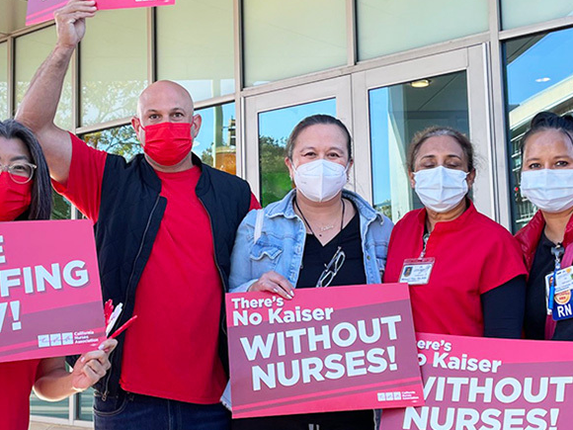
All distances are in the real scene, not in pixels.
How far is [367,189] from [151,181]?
3.77 m

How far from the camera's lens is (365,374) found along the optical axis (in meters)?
2.31

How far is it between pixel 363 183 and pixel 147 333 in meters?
4.00

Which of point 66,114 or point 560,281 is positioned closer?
point 560,281

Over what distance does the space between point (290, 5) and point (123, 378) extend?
5.19 metres

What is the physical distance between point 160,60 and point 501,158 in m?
3.84

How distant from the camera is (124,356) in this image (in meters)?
2.35

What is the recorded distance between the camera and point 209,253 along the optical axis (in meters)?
2.47

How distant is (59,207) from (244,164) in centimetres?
253

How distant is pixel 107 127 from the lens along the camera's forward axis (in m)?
7.97

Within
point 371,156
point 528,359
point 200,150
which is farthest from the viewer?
point 200,150

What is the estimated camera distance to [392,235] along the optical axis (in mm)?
2621

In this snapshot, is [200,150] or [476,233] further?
[200,150]

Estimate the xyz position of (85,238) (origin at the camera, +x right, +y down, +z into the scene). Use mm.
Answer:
(-593, 70, 2084)

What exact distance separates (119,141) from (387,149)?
3.24m

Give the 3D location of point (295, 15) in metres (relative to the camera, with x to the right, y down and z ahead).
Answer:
(0.08, -1.85, 6.78)

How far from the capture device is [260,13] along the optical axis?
7.04 metres

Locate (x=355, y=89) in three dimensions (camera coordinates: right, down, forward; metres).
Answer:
(0.57, -1.06, 6.24)

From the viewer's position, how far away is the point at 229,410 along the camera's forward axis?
2.45 meters

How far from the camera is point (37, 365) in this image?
2186 millimetres

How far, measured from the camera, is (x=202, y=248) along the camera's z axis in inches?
97.1

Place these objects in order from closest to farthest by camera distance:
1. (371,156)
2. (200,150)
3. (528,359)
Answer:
(528,359) < (371,156) < (200,150)

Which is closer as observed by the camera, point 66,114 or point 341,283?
point 341,283
